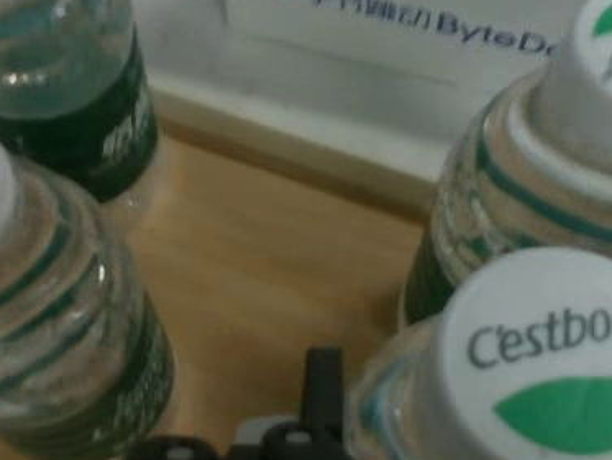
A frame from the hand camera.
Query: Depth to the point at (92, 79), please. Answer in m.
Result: 0.290 m
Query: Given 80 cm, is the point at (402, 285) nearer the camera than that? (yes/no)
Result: yes
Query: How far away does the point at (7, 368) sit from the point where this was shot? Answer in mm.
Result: 221 mm
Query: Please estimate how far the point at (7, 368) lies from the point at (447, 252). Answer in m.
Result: 0.114 m
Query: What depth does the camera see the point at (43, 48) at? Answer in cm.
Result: 26.8 cm
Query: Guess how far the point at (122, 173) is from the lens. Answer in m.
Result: 0.338 m
